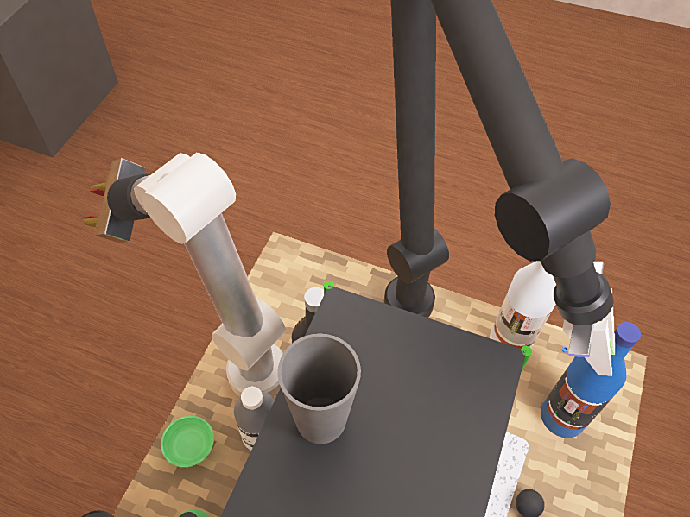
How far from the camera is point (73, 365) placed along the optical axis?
1932 millimetres

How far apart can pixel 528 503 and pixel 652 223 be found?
5.086 ft

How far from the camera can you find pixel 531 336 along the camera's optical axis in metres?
1.112

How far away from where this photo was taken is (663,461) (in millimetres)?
1802

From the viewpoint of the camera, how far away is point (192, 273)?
2.117 m

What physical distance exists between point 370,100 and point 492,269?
2.827 feet

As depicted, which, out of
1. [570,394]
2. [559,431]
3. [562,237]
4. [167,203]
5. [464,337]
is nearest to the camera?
[562,237]

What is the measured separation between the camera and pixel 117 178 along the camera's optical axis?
3.513ft

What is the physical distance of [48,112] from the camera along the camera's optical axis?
2282 millimetres

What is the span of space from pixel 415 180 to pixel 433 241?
0.145 meters

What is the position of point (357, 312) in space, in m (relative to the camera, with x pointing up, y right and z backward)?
(-0.059, 0.013, -0.727)

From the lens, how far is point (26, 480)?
5.733ft

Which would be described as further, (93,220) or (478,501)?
(93,220)

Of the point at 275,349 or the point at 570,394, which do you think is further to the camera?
the point at 275,349

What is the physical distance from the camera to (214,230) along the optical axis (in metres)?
0.837

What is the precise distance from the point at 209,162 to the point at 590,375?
600mm

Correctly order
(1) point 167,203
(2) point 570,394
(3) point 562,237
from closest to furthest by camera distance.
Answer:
(3) point 562,237 < (1) point 167,203 < (2) point 570,394

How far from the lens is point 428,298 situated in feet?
3.965

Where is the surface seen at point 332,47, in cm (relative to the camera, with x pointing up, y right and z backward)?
(87.1, -5.3, -274.8)

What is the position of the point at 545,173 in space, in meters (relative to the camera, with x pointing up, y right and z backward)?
(0.077, 0.180, -0.600)

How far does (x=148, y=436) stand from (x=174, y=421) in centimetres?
80.9

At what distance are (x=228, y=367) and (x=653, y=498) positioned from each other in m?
1.261
